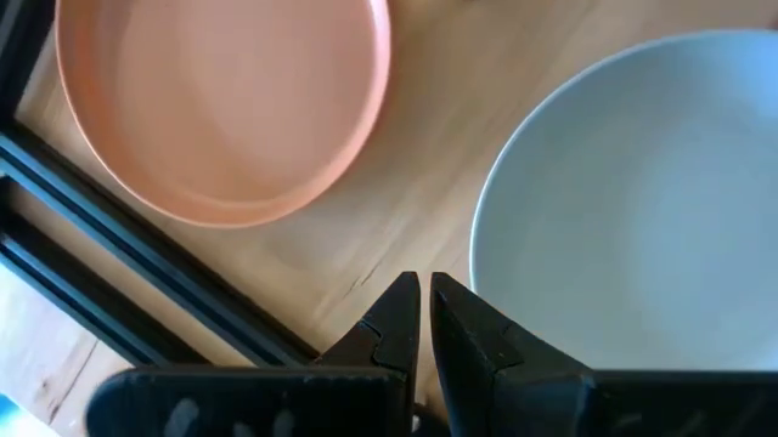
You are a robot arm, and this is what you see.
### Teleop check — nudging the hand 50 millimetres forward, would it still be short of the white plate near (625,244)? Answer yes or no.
Yes

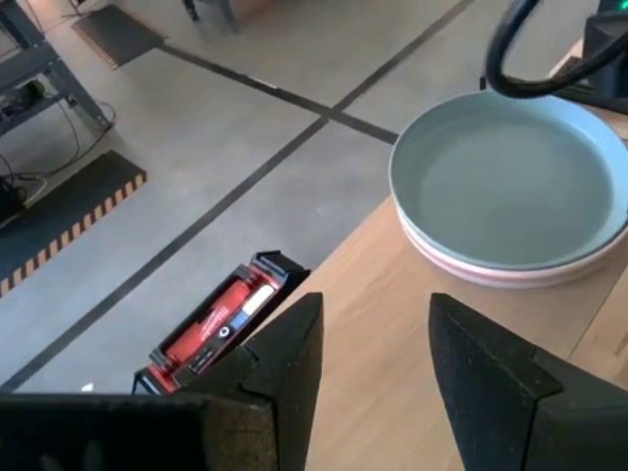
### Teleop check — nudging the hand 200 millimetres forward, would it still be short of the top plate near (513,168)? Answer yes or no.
Yes

